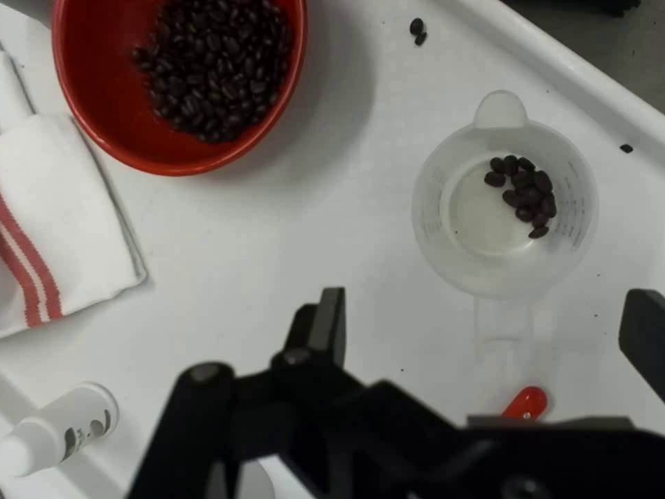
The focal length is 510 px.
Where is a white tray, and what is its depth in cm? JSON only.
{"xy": [273, 235], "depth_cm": 34.6}
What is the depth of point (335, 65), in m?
0.33
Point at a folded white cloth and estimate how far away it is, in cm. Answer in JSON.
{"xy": [81, 229], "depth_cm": 36.4}
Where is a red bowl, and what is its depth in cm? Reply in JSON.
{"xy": [100, 89], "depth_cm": 32.8}
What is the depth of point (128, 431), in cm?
38.6
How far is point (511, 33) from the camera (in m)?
0.28
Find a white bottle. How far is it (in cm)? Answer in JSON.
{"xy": [71, 423], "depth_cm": 34.8}
